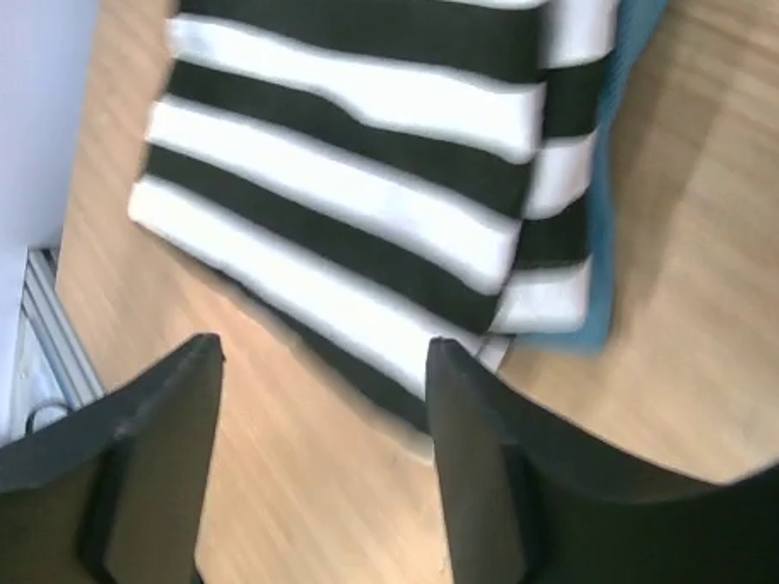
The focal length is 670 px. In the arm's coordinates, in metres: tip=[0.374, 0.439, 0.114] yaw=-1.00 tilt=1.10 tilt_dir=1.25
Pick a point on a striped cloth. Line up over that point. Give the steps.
Striped cloth: at (361, 140)
Where the gripper would land: (472, 323)
Error right in the image ~ -0.037 m
Error up in the image ~ 0.051 m
Image right, in the arm's axes = (cos(yaw), sin(yaw)) = (cos(-1.00), sin(-1.00)) = (0.540, -0.841)
Image up, in the arm's axes = (-sin(yaw), cos(yaw)) = (0.841, 0.540)
Move = error right * image right + error up * image up = -0.037 * (0.540, -0.841) + 0.051 * (0.841, 0.540) = (0.023, 0.059) m
Target = tip + move = (0.374, 0.439) + (0.023, 0.059) = (0.397, 0.498) m
Length of the move = sqrt(0.023**2 + 0.059**2) = 0.063 m
Lined up to begin with (within 0.02 m)? 0.063 >= 0.02, so no
